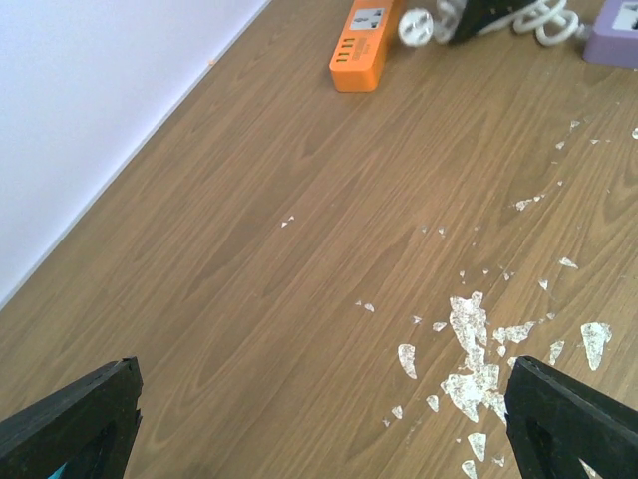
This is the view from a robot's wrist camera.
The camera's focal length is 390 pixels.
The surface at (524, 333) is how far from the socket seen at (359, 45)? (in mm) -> 332 mm.
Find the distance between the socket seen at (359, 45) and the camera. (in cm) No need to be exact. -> 42 cm.
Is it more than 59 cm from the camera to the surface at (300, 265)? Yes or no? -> No.
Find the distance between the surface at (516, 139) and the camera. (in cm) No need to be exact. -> 35 cm.
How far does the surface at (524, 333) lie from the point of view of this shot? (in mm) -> 286 mm.
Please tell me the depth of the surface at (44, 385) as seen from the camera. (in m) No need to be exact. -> 0.41 m.
